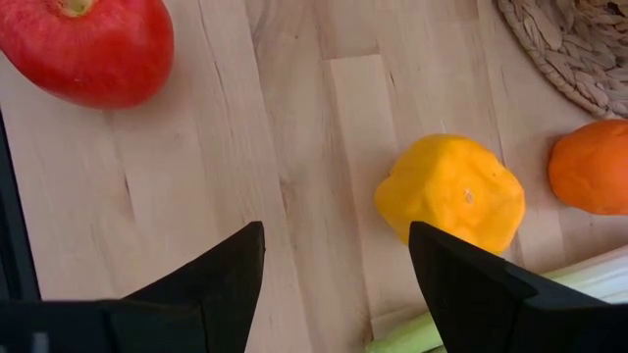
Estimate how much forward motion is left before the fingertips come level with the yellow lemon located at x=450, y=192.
0.057 m
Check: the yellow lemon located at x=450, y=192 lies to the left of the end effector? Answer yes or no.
no
